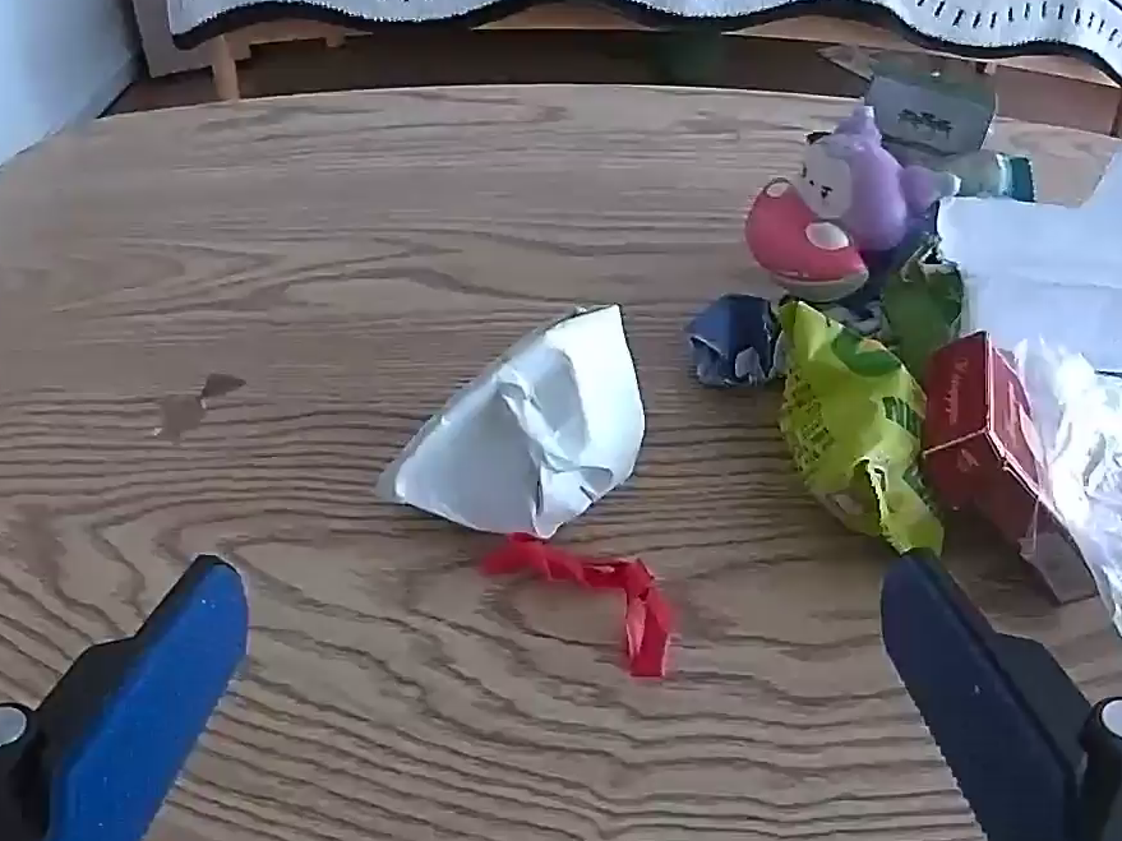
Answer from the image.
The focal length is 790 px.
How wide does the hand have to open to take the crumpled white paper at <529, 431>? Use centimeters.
7.6 centimeters.
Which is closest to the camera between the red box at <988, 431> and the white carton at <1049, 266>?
The red box.
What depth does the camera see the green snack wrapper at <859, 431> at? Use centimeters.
21.2 centimeters.
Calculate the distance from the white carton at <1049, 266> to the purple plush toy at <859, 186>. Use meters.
0.079 meters.
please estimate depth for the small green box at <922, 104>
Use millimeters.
289 millimeters.
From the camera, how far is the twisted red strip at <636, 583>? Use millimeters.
227 millimeters.
